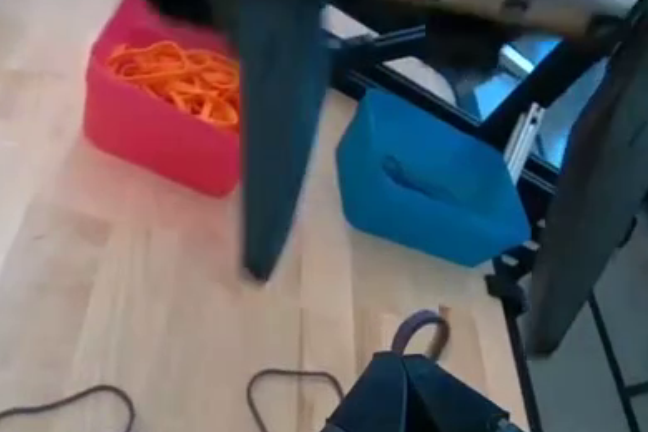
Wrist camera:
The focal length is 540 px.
Q: Would the shallow red plastic basket at x=137, y=127 get closer to the centre if the camera's view shifted right?
A: No.
Q: If you covered the left half of this photo with your hand, would most of the shallow red plastic basket at x=137, y=127 still be visible?
A: No.
